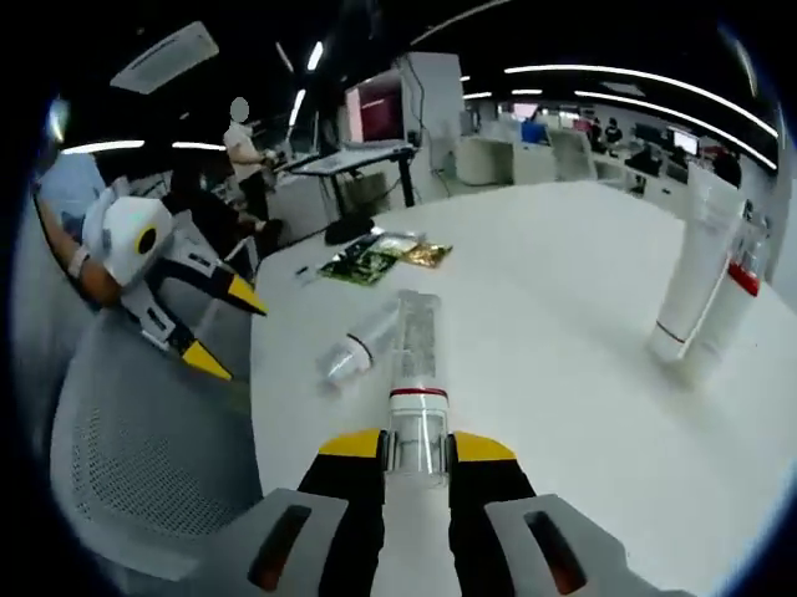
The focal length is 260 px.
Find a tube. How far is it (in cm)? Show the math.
Location: (419, 397)
Edge pixels: (393, 388), (445, 389)
Size in pixels = sqrt((445 - 393)^2 + (389 - 388)^2) = 52 px
Real size: about 2.5 cm
Depth = focal length * real size / size in pixels = 260 * 2.5 / 52 = 12.5 cm
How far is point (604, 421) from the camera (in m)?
0.15
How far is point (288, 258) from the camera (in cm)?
44.1
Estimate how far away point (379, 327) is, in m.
0.22
